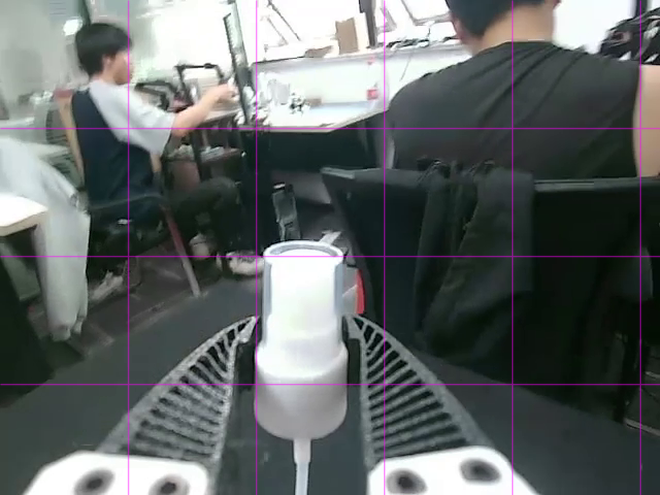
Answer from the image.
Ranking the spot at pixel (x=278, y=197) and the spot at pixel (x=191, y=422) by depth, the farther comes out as the spot at pixel (x=278, y=197).
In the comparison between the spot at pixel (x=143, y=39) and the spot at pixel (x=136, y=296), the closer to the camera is the spot at pixel (x=136, y=296).
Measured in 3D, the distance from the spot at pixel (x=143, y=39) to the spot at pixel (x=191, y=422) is 297 centimetres.
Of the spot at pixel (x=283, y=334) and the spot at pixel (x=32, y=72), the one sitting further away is the spot at pixel (x=32, y=72).
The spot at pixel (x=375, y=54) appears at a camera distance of 217 centimetres.
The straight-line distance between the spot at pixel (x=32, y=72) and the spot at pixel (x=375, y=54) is 170 centimetres.
